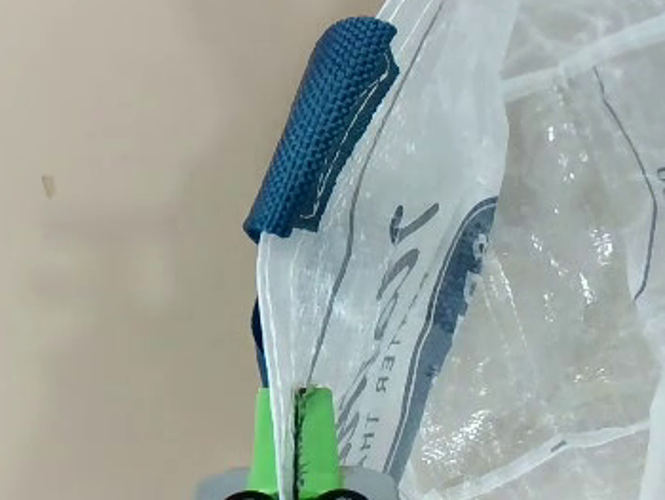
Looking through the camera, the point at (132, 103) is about 15.0 inches away.
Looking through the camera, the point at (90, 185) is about 14.9 inches away.
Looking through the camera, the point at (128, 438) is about 15.0 inches away.
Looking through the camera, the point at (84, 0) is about 14.9 inches away.
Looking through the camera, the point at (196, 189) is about 15.2 inches away.
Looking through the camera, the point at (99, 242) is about 15.0 inches away.
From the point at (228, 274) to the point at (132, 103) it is 4.5 inches.
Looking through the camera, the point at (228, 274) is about 15.3 inches away.
